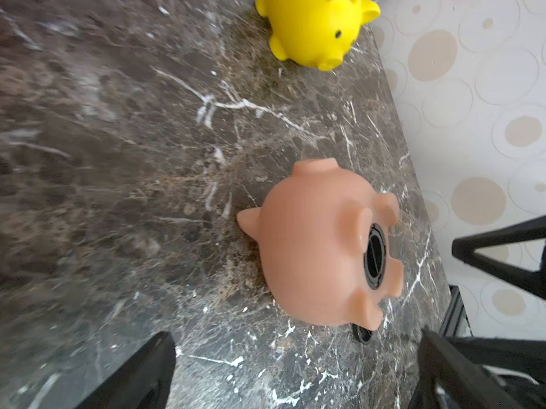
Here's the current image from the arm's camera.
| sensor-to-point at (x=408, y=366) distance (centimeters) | 37.5 |
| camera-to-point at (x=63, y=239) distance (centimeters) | 15.2 |
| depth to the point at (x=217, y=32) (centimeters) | 26.2 |
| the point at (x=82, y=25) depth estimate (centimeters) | 18.1 |
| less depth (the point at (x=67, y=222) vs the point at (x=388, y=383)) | point at (x=67, y=222) |
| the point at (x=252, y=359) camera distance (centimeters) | 21.0 |
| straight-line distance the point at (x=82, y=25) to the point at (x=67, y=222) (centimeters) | 12.3 |
